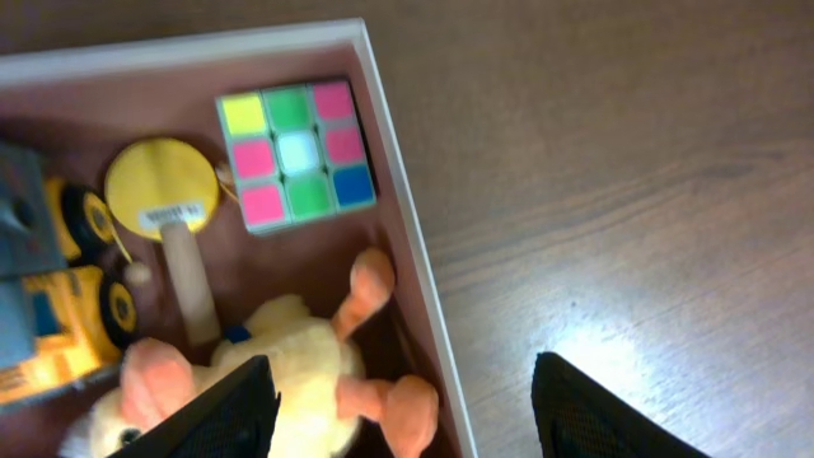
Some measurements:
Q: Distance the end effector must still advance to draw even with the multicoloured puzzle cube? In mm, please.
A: 104 millimeters.
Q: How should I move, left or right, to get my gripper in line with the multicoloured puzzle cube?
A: Left.
